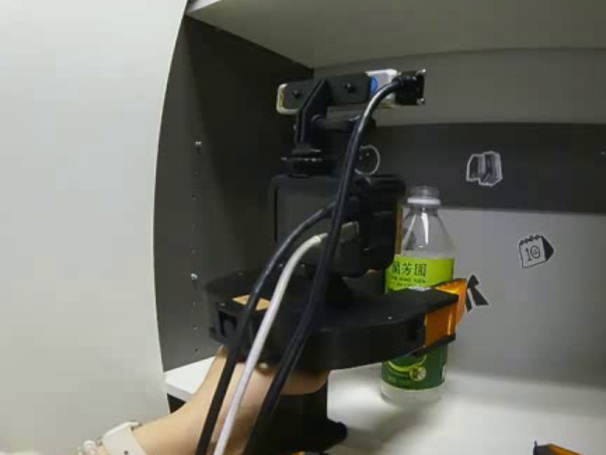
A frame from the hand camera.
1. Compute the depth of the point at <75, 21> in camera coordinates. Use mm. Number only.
331
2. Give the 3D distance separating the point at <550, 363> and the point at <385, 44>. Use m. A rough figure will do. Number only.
0.48
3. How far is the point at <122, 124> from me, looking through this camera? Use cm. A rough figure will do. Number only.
39
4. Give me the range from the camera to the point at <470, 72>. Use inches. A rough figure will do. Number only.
19
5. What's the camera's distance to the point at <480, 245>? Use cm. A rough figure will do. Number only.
48
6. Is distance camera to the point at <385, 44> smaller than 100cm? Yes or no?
Yes
